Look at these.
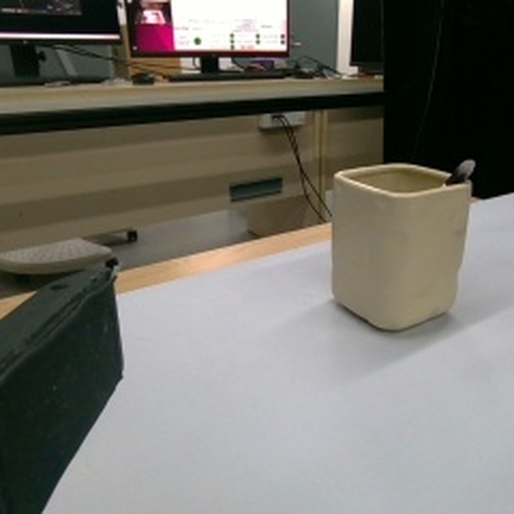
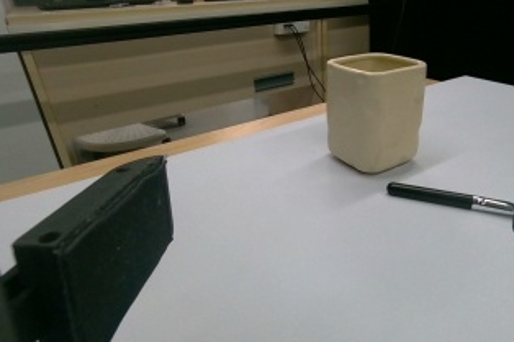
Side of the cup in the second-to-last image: right.
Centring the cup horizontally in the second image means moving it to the left.
